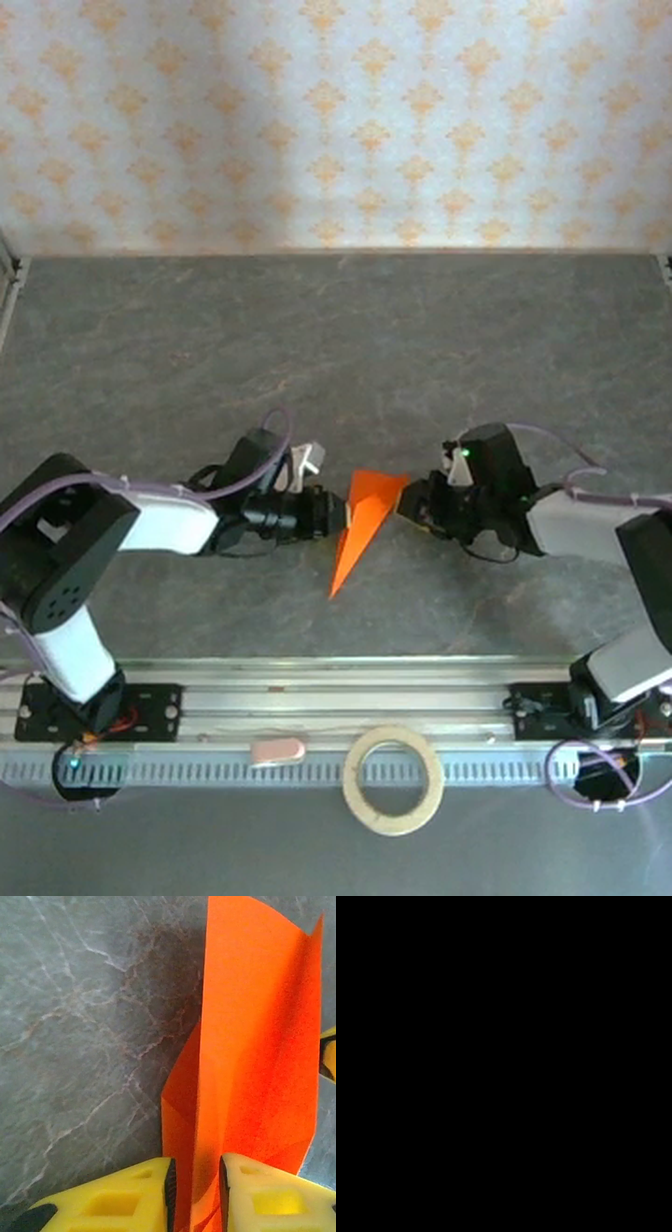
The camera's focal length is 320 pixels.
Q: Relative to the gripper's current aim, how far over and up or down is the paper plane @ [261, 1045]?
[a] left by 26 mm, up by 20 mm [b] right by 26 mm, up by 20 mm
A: [b]
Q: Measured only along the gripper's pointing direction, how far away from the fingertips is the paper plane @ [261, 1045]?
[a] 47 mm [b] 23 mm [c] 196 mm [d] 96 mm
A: [a]
